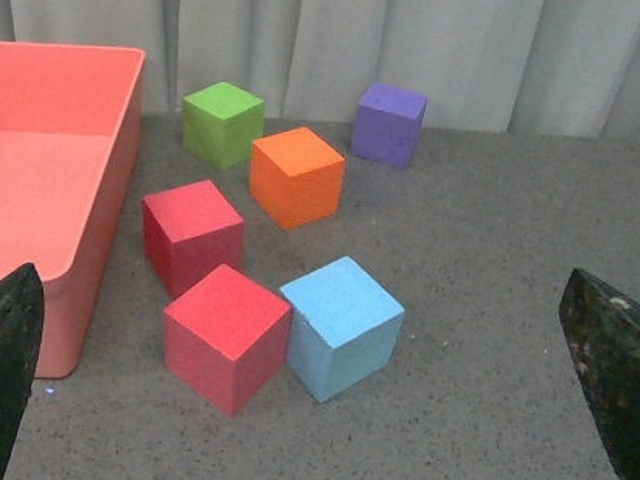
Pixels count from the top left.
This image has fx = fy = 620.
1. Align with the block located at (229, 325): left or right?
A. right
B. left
B.
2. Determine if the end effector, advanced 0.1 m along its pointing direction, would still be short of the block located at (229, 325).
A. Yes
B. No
A.
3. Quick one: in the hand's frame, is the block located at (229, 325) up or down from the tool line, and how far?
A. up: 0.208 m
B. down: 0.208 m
B.
